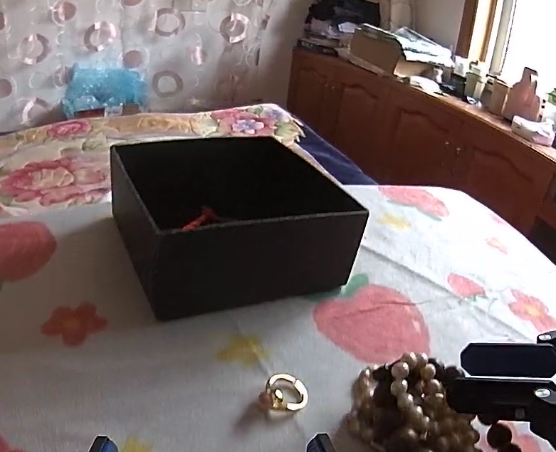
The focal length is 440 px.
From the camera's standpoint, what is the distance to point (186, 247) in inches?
8.15

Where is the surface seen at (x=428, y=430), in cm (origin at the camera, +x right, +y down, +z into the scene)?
(7.0, 8.5, 17.1)

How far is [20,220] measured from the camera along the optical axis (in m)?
0.295

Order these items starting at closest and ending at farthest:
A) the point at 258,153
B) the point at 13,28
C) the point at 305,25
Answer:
the point at 258,153 → the point at 13,28 → the point at 305,25

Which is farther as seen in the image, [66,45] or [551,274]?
[66,45]

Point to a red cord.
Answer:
(201, 218)

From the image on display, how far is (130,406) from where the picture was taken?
0.175m

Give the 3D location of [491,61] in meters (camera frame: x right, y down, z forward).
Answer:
(1.045, -0.856, 1.866)

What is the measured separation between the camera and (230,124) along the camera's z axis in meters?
1.417

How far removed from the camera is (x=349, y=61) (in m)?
1.980

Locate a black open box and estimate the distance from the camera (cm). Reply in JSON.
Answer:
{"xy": [250, 258], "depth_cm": 23.1}

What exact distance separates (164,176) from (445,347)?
22.5 centimetres

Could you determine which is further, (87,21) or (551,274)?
(87,21)

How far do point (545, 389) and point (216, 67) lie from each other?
2.168m

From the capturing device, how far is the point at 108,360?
7.72 inches

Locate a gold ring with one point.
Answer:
(286, 396)

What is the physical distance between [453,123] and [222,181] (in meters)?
1.389

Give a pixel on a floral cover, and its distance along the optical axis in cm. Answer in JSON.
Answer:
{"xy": [44, 172], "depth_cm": 100.7}

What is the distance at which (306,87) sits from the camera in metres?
2.253

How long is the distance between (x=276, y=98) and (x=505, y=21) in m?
1.299

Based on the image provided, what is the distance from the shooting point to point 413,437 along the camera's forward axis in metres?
0.162
